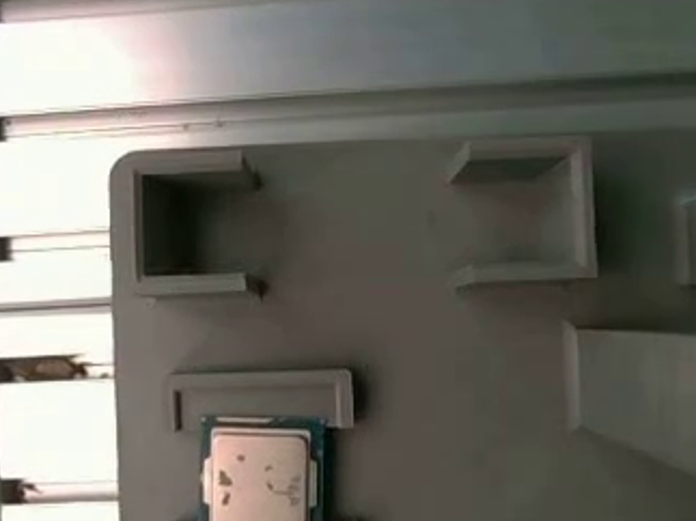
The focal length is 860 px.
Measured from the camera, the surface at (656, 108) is 28 centimetres away.
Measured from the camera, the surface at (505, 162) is 24 centimetres away.
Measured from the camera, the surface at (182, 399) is 26 centimetres away.
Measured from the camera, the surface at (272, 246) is 27 centimetres away.
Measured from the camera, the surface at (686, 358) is 17 centimetres away.
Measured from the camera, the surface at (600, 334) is 24 centimetres away.
